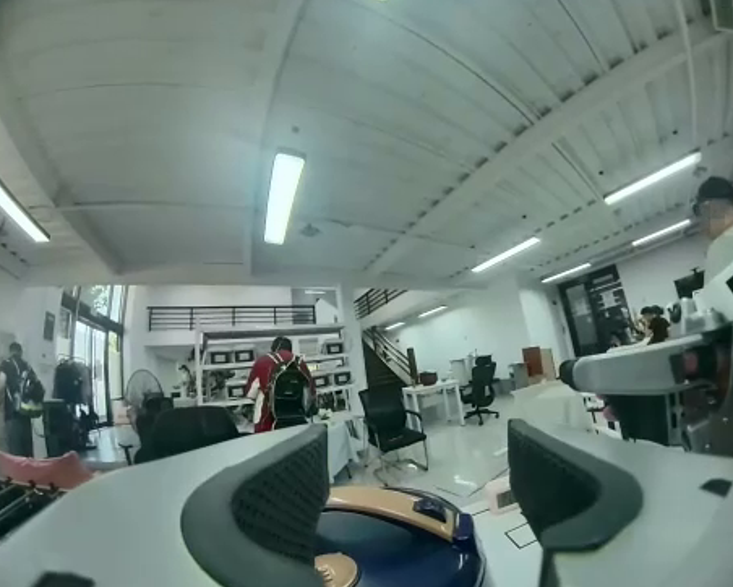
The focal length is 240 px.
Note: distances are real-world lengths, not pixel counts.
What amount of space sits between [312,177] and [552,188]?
2661 mm

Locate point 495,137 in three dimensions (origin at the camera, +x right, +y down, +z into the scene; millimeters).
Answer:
(1020, -1363, 1695)

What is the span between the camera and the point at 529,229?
319.8 centimetres

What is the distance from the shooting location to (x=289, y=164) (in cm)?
152.1

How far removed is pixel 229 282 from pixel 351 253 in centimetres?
177.5

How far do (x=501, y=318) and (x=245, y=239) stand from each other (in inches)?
176.22

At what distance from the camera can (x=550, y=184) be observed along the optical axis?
2.196 m

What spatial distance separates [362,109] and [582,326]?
518.2cm

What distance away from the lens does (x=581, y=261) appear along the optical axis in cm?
365.1

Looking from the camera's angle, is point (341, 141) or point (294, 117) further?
point (341, 141)

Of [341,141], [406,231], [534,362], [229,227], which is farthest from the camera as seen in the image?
[534,362]

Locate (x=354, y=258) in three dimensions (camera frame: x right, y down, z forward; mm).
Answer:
(-195, -541, 3840)

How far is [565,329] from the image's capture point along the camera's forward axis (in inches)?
154.60

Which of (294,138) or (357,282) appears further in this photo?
(357,282)

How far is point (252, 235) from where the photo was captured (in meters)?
2.666

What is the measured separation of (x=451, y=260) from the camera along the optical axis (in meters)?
4.178

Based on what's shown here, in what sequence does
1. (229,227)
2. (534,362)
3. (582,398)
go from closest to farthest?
(582,398), (229,227), (534,362)

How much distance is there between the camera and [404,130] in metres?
1.697

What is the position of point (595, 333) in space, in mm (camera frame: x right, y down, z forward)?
(4434, 745, 3424)

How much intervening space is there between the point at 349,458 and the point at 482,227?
3.406 metres

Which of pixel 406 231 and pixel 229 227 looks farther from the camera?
pixel 406 231

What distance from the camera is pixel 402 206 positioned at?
2.667 metres

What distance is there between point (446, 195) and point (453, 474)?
2.924 meters
